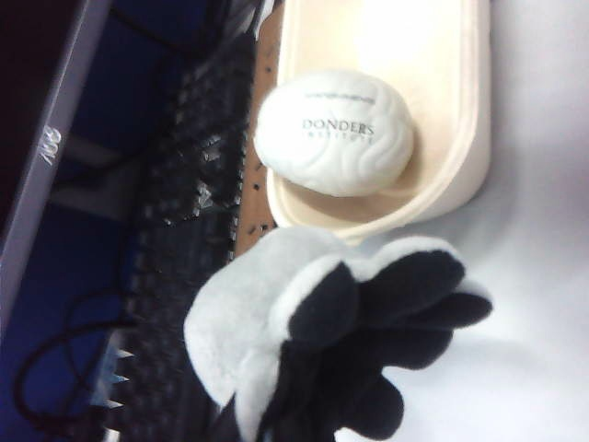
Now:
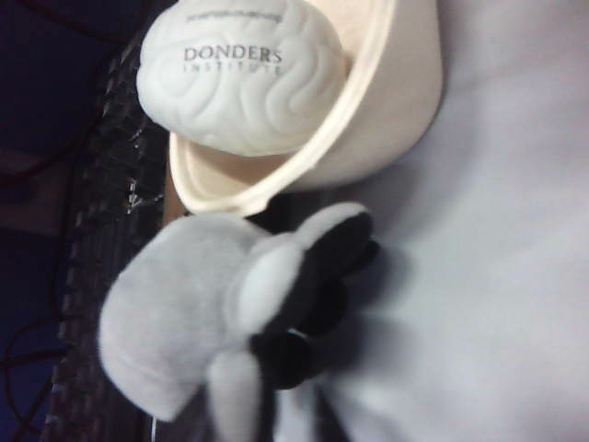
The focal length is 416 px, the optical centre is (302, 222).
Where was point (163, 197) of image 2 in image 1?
[237, 206]
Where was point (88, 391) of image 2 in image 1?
[163, 359]
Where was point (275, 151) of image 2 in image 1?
[355, 194]
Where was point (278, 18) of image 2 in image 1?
[372, 102]
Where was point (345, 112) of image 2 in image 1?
[433, 196]
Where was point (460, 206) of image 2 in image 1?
[495, 255]
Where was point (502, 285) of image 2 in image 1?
[521, 315]
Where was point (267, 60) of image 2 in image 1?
[363, 132]
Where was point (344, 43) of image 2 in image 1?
[411, 110]
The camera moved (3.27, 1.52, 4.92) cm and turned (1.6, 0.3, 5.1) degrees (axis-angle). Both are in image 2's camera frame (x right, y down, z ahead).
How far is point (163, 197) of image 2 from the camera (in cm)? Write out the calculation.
In image 1: (237, 206)
Lens distortion: small
Without the rotation = (237, 206) rotated by (-1.6, -0.3, -5.1) degrees = (234, 224)
Shift in x = 234 − 163 = 71 px
Pixels from centre = 234 − 302 = -68 px
Depth = (focal length × move right − pixels from centre × move ahead) ÷ shift = (416 × 3.27 − (-68) × 4.92) ÷ 71 = (1360.32 − (-334.56)) ÷ 71 = 1694.88 ÷ 71 = 23.9 cm
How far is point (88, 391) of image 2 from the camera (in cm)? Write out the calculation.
In image 1: (163, 359)
Lens distortion: small
Without the rotation = (163, 359) rotated by (-1.6, -0.3, -5.1) degrees = (173, 384)
Shift in x = 173 − 88 = 85 px
Pixels from centre = 173 − 302 = -129 px
Depth = (focal length × move right − pixels from centre × move ahead) ÷ shift = (416 × 3.27 − (-129) × 4.92) ÷ 85 = (1360.32 − (-634.68)) ÷ 85 = 1995 ÷ 85 = 23.5 cm
